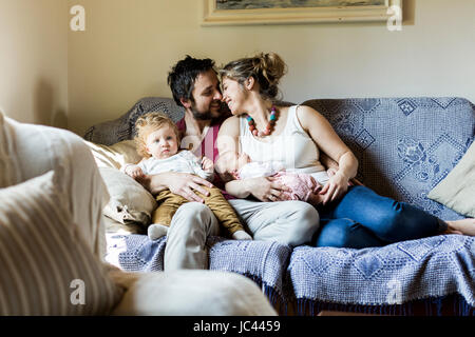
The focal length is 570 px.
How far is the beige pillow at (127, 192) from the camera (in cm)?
219.1
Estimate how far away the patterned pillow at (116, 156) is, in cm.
256.8
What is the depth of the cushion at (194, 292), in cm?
114.4
